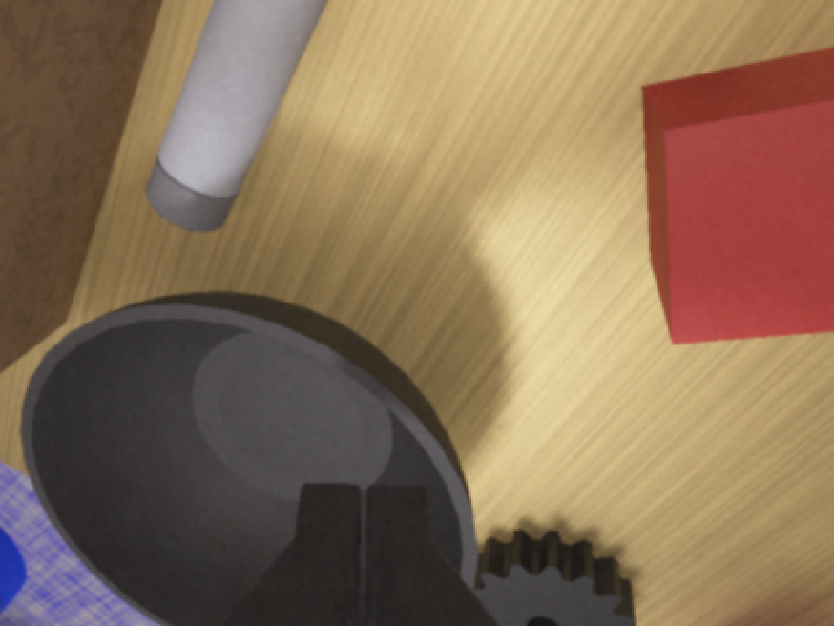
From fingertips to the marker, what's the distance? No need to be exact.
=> about 8 centimetres
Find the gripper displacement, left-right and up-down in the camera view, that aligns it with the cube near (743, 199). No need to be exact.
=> 5 centimetres to the right / 5 centimetres up
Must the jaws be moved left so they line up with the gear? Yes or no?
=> no
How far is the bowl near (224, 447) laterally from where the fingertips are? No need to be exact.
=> 4 centimetres to the left
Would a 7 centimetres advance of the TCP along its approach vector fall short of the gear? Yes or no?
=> no
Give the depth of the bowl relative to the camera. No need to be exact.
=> about 19 centimetres
